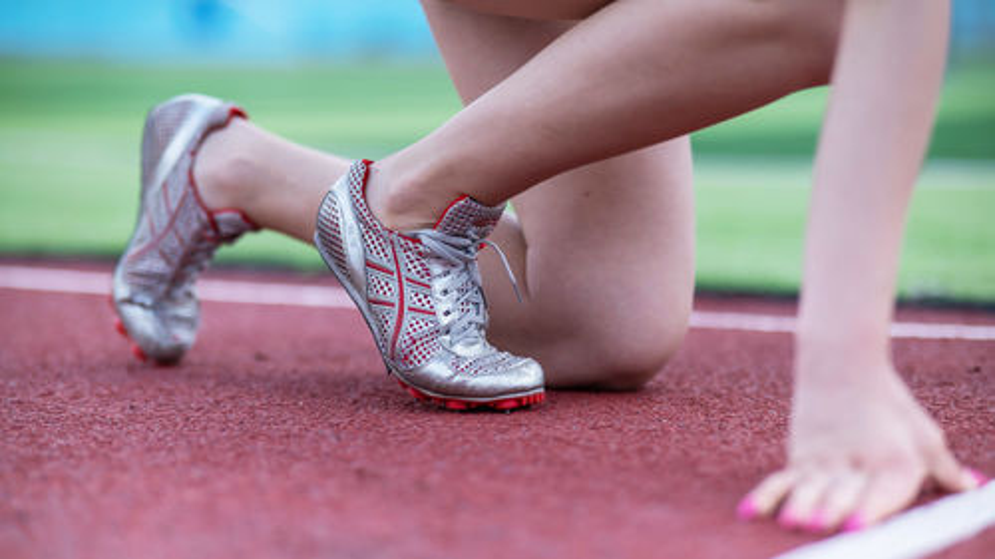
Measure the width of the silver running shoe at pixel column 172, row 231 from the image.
approximately 10.1 centimetres
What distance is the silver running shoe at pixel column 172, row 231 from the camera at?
approximately 152.8 centimetres
